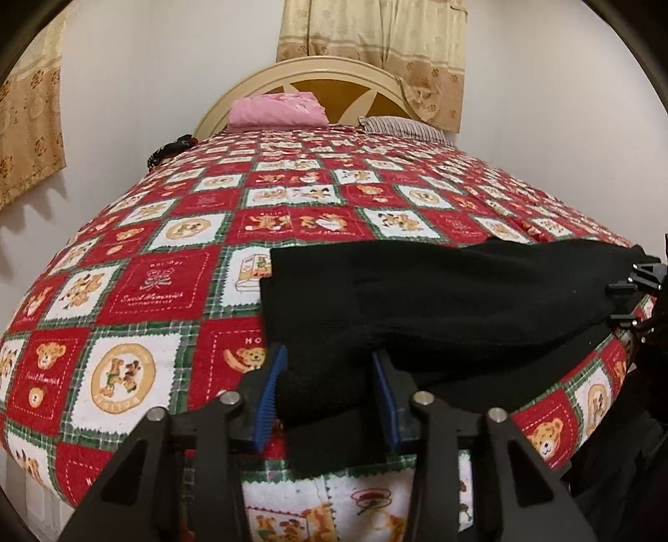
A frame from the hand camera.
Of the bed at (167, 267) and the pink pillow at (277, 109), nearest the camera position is the bed.
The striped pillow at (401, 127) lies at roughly 1356 mm from the camera.
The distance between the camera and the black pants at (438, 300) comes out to 157 mm.
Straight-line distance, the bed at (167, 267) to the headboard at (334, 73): 1851 mm.
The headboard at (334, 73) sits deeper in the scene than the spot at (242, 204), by 1004 mm.
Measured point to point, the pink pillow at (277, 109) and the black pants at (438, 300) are 1437 mm apart.
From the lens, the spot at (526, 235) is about 323 mm away.
